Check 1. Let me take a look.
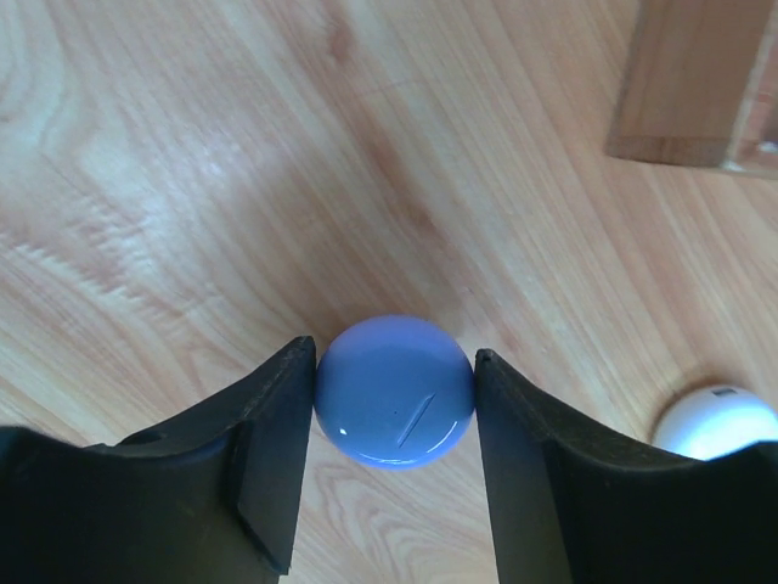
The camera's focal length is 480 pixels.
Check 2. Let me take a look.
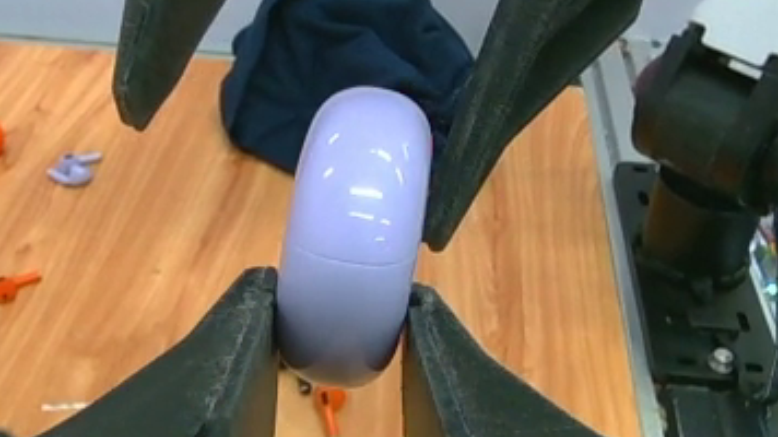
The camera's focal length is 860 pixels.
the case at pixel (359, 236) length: 0.047 m.
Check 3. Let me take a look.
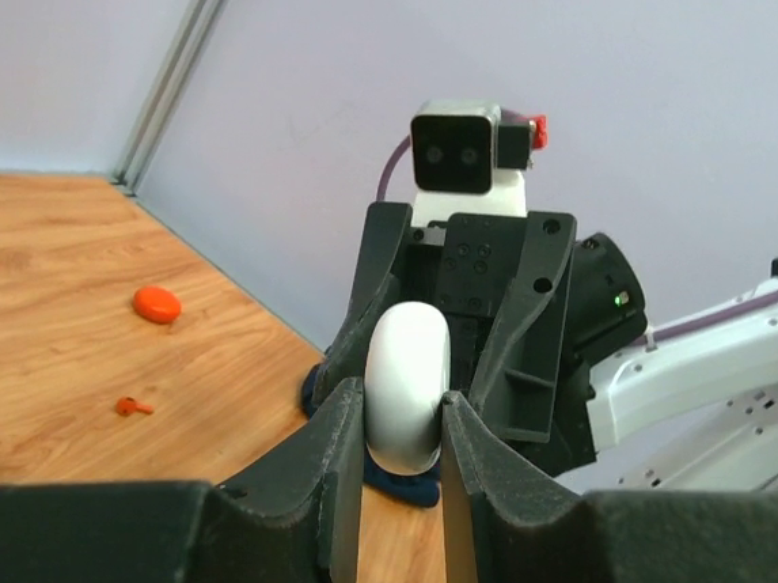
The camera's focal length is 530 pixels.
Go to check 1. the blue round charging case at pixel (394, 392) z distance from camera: 0.135 m.
